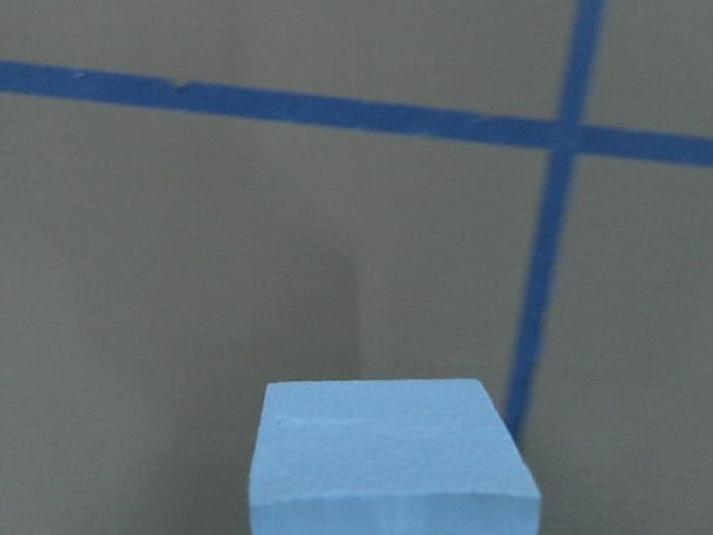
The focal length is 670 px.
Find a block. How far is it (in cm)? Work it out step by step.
Position in the image: (408, 485)
Edge pixels: (252, 466), (525, 466)
Size in the image = 525 − 252 = 273 px
Real size ≈ 5.9 cm
Distance = focal length × real size / size in the image = 670 × 5.9 / 273 = 14.5 cm
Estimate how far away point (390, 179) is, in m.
0.226
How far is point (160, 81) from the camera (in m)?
0.216
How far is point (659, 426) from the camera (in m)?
0.247
